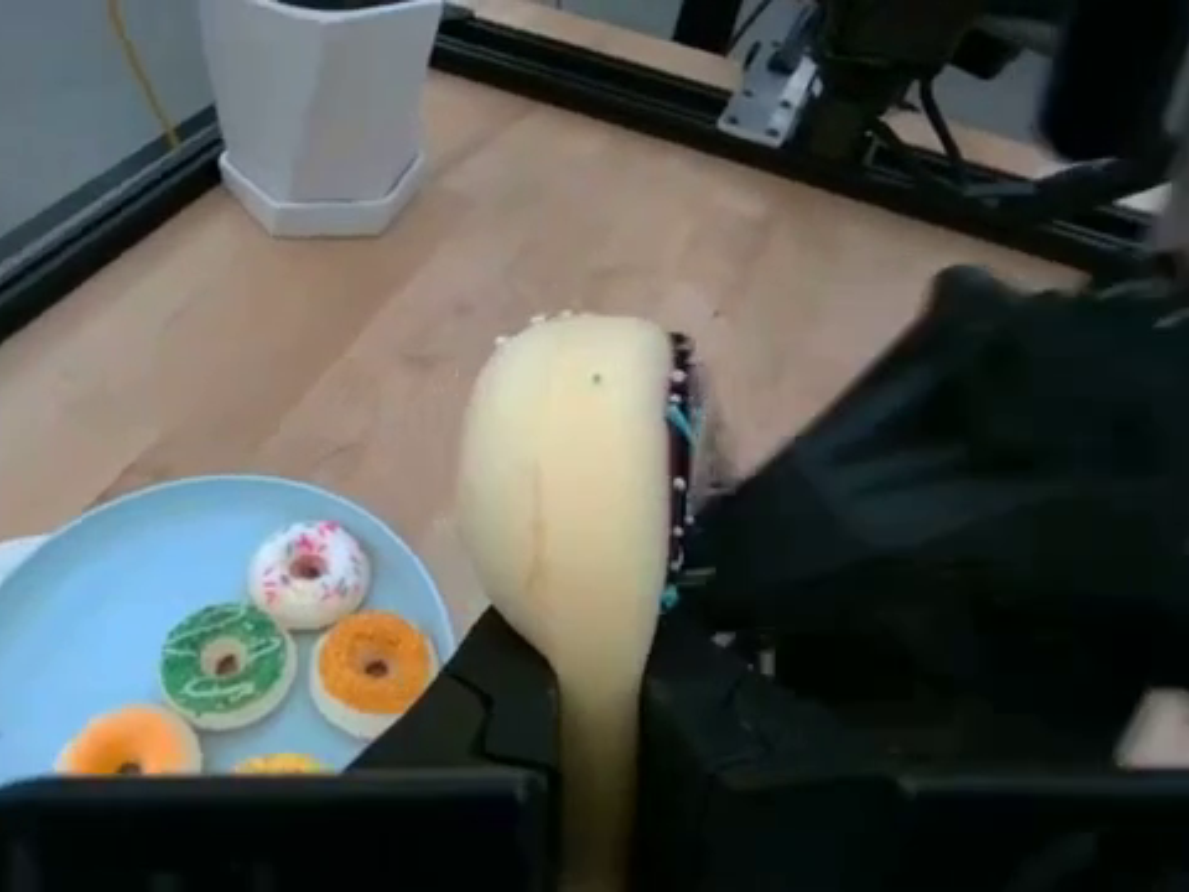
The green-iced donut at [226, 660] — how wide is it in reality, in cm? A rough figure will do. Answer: 5
